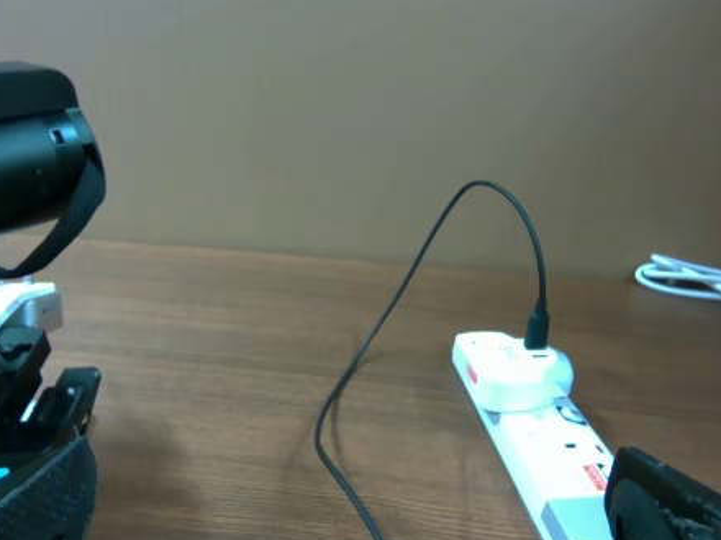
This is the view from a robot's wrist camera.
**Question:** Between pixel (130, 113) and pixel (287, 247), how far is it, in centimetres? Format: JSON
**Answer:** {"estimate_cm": 23.4}

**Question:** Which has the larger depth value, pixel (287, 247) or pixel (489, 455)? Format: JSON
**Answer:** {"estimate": "pixel (287, 247)"}

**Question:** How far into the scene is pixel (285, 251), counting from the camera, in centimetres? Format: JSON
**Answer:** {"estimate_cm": 65.7}

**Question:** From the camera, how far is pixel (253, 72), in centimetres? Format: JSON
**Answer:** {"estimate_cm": 57.3}

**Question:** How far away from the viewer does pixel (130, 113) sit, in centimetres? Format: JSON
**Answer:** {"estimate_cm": 59.3}

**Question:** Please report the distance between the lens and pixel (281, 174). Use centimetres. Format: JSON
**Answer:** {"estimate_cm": 61.8}

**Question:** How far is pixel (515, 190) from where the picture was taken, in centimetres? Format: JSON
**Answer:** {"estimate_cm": 62.2}

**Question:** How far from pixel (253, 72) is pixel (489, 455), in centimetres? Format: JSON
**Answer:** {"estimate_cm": 44.9}

